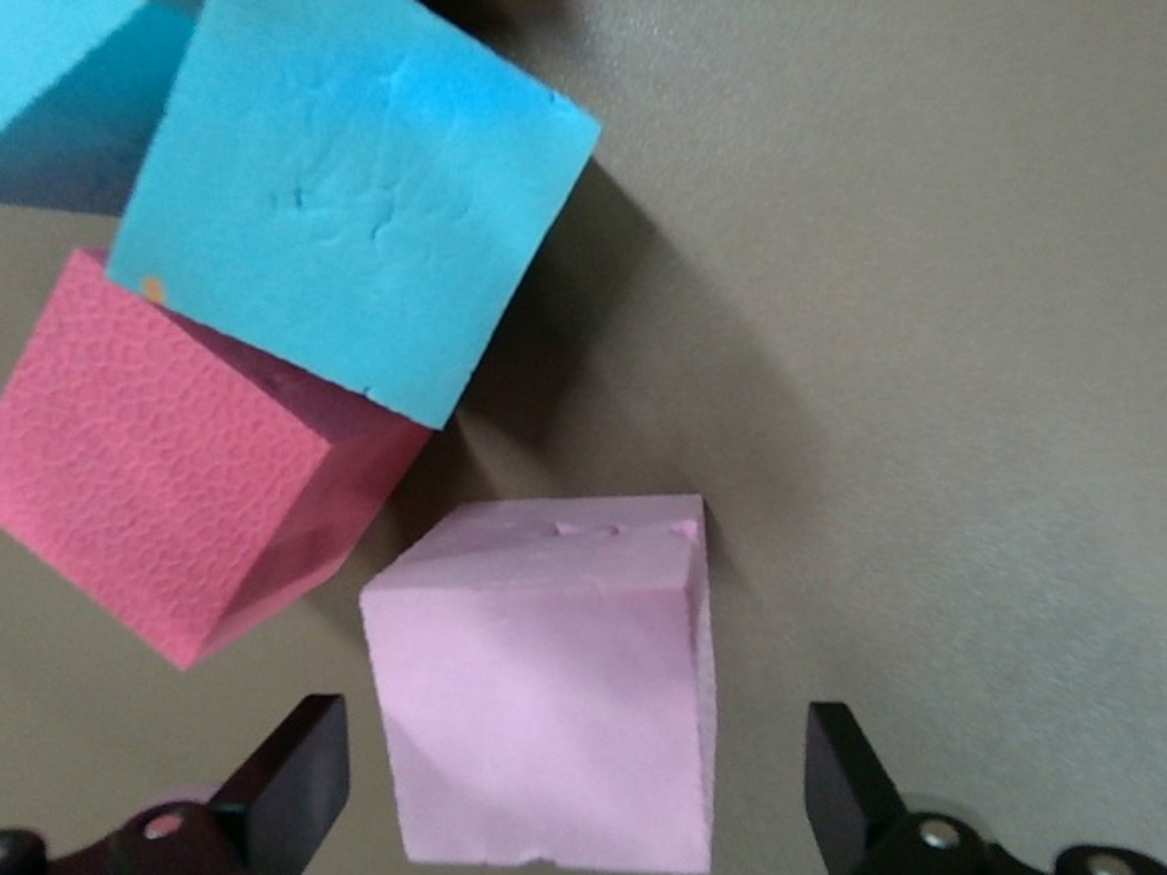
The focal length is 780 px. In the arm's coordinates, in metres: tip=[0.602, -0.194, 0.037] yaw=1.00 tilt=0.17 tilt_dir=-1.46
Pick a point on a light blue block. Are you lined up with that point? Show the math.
Light blue block: at (353, 184)
Spot straight below the gripper: (578, 741)
Offset right in the image ~ -0.029 m
Offset up in the image ~ 0.111 m
Image right, in the arm's axes = (cos(yaw), sin(yaw)) = (cos(1.00), sin(1.00)) = (0.540, 0.841)
Image up, in the arm's axes = (-sin(yaw), cos(yaw)) = (-0.841, 0.540)
Move = offset right * image right + offset up * image up = -0.029 * (0.540, 0.841) + 0.111 * (-0.841, 0.540) = (-0.109, 0.036) m
Target = tip + move = (0.602, -0.194) + (-0.109, 0.036) = (0.493, -0.158) m
Length of the move = sqrt((-0.109)**2 + 0.036**2) = 0.115 m
Lined up (within 0.02 m)? 0.115 >= 0.02, so no
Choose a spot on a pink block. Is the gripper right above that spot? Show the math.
Pink block: at (543, 660)
Spot straight below the gripper: (578, 741)
Offset right in the image ~ -0.002 m
Offset up in the image ~ 0.027 m
Image right, in the arm's axes = (cos(yaw), sin(yaw)) = (cos(1.00), sin(1.00)) = (0.540, 0.841)
Image up, in the arm's axes = (-sin(yaw), cos(yaw)) = (-0.841, 0.540)
Move = offset right * image right + offset up * image up = -0.002 * (0.540, 0.841) + 0.027 * (-0.841, 0.540) = (-0.024, 0.013) m
Target = tip + move = (0.602, -0.194) + (-0.024, 0.013) = (0.578, -0.181) m
Length of the move = sqrt((-0.024)**2 + 0.013**2) = 0.027 m
Lined up (within 0.02 m)? 0.027 >= 0.02, so no
